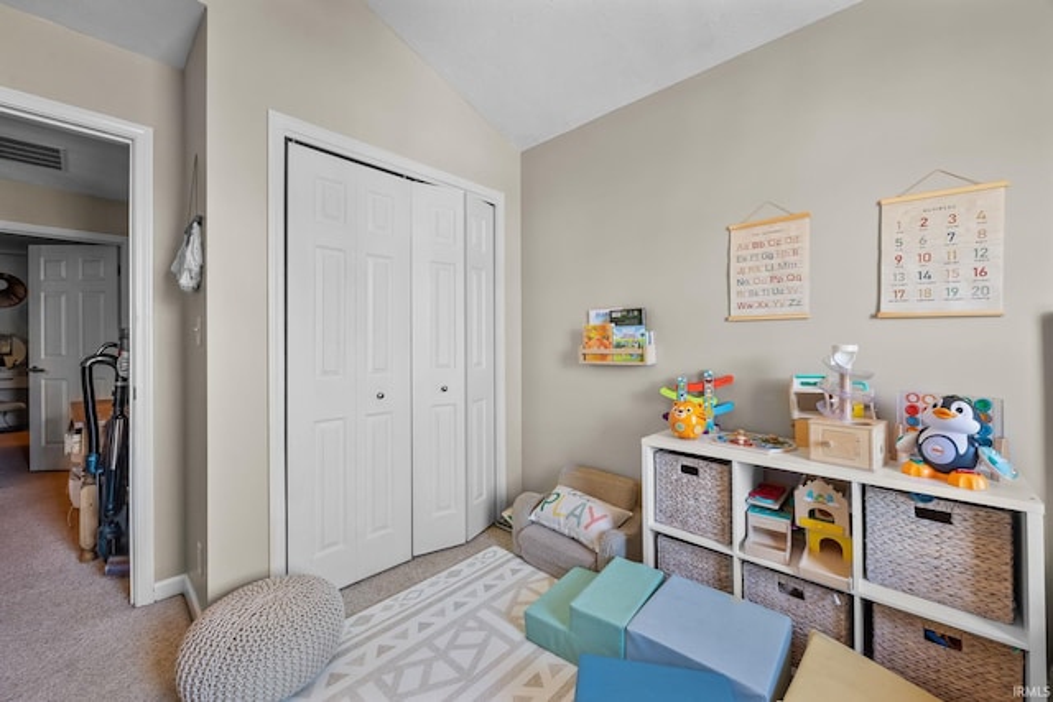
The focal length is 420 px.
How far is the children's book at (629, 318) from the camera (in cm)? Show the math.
Edges: (609, 316), (645, 316)
Actual size ≈ 18.6 cm
Apparent size = 645 - 609 = 36 px
Distance from the camera = focal length × actual size / apparent size = 420 × 18.6 / 36 = 217.0 cm
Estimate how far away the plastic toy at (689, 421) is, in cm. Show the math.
Edges: (688, 398), (688, 439)
Actual size ≈ 16.8 cm
Apparent size = 439 - 398 = 41 px
Distance from the camera = focal length × actual size / apparent size = 420 × 16.8 / 41 = 172.1 cm
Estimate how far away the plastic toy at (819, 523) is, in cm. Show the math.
Edges: (820, 478), (825, 574)
Actual size ≈ 33.3 cm
Apparent size = √((825 - 820)² + (574 - 478)²) = 96 px
Distance from the camera = focal length × actual size / apparent size = 420 × 33.3 / 96 = 145.7 cm
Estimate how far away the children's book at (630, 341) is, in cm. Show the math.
Edges: (630, 325), (630, 362)
Actual size ≈ 19.2 cm
Apparent size = 362 - 325 = 37 px
Distance from the camera = focal length × actual size / apparent size = 420 × 19.2 / 37 = 217.9 cm
